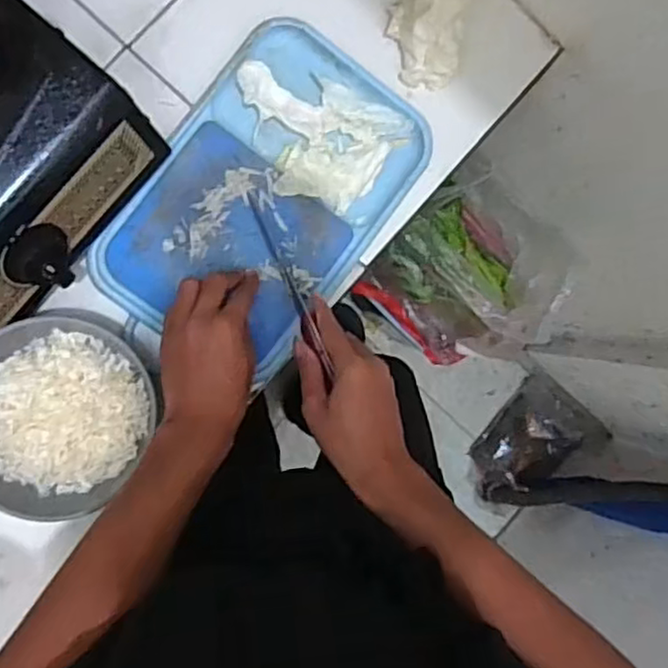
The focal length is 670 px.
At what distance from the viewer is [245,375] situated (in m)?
0.51

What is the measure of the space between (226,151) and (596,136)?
41.9cm

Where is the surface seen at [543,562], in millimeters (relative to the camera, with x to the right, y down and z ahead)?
(409, 448, 1355)

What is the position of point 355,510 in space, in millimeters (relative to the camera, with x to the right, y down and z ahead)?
(15, 125, 483)

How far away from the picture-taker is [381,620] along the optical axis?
0.43 meters

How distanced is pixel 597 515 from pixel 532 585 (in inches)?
35.17

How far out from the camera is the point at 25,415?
0.54 metres

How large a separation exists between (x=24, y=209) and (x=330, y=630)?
36.3 centimetres

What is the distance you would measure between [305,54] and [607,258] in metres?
0.64

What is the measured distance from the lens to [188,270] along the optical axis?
1.926 ft

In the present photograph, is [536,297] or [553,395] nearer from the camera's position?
[536,297]

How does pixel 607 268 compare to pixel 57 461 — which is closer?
pixel 57 461

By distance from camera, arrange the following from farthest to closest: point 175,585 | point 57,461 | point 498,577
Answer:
point 57,461
point 498,577
point 175,585

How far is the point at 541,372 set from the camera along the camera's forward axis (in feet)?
4.70

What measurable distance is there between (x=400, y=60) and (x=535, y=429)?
104.7cm

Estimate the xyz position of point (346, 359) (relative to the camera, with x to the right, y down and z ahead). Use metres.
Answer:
(0.010, 0.020, 0.523)

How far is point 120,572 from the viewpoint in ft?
1.38

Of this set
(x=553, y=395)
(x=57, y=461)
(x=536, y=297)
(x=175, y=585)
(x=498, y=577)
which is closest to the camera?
(x=175, y=585)

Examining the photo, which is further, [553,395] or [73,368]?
[553,395]

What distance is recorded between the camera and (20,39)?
47.0 centimetres

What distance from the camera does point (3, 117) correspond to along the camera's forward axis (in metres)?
0.47

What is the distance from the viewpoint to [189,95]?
0.60 m

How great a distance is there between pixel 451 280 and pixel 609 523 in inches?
23.78
